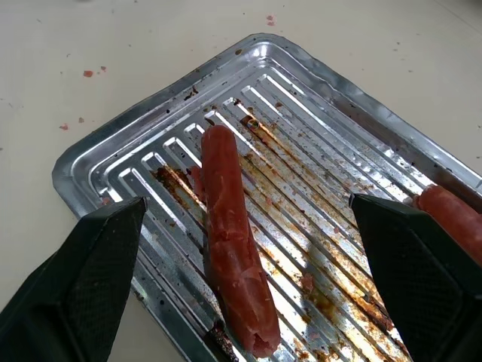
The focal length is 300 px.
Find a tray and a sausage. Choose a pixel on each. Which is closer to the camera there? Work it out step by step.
Tray: pixel (317, 139), depth ≈ 14.7 cm
Sausage: pixel (235, 273), depth ≈ 10.5 cm
Compare the depths: 10.5 < 14.7
Answer: sausage
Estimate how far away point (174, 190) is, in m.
0.133
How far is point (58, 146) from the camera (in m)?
0.142
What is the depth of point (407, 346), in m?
0.070
